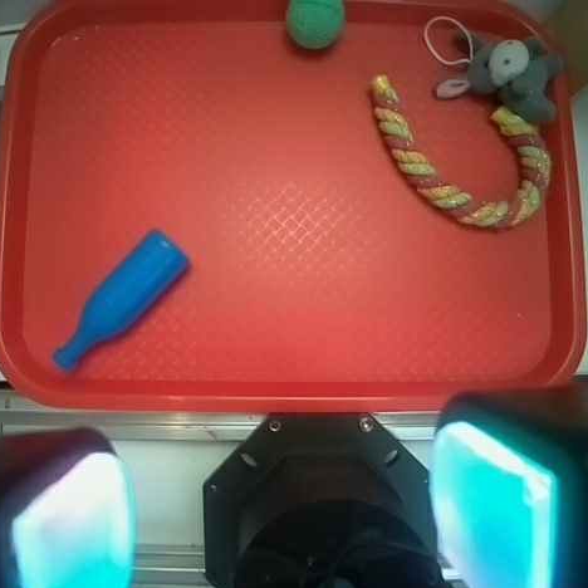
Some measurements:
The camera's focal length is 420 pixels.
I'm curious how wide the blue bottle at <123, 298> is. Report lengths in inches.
Just about 1.3 inches.
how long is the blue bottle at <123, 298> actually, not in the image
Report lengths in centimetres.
11.6 centimetres end to end.
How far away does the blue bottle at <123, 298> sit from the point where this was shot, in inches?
Around 10.6 inches.
